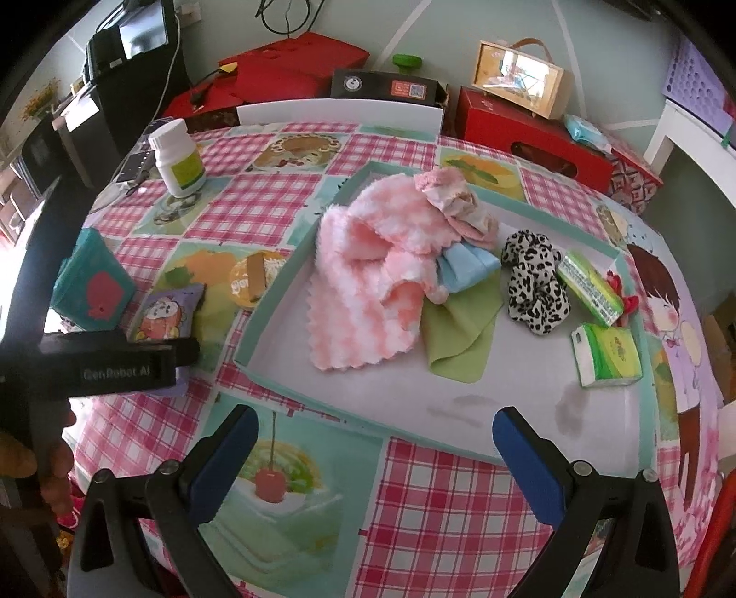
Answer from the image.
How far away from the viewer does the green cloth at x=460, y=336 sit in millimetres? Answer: The green cloth at x=460, y=336 sits about 178 millimeters away.
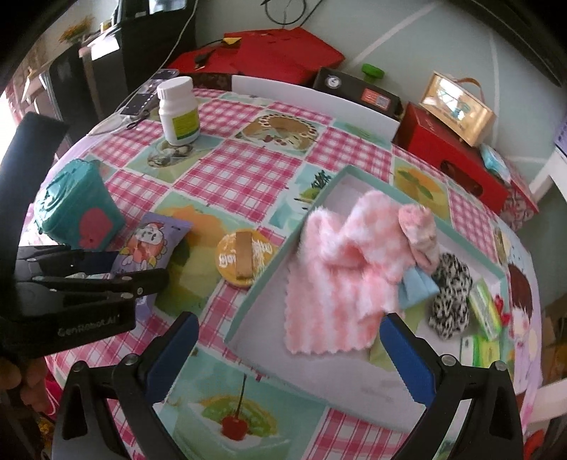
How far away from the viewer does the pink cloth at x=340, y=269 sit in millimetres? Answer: The pink cloth at x=340, y=269 sits about 171 millimeters away.
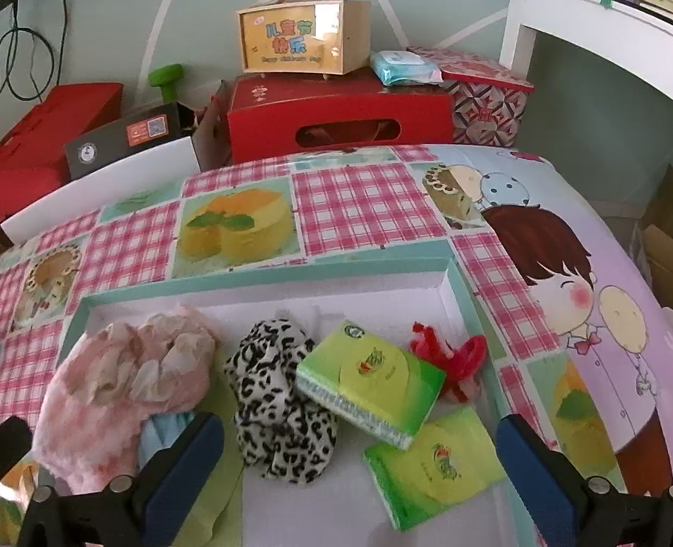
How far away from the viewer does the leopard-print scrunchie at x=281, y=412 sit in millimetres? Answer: The leopard-print scrunchie at x=281, y=412 sits about 145 millimeters away.
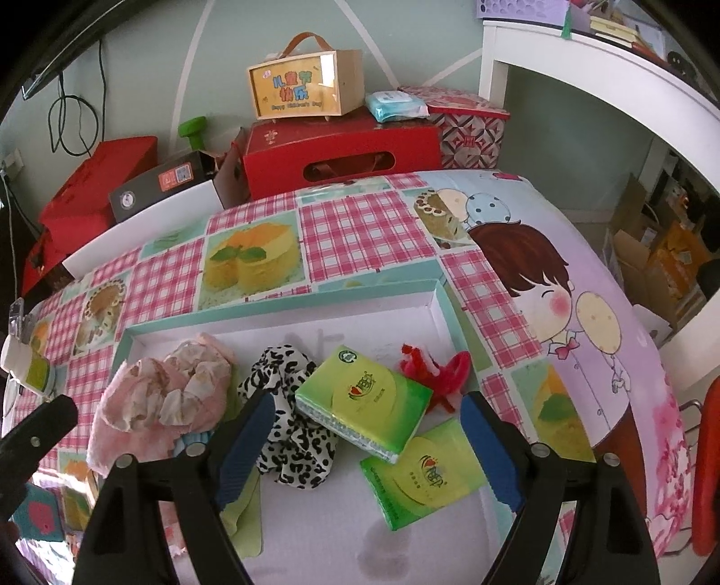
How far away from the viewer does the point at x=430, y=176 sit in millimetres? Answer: The point at x=430, y=176 sits about 344 millimeters away.
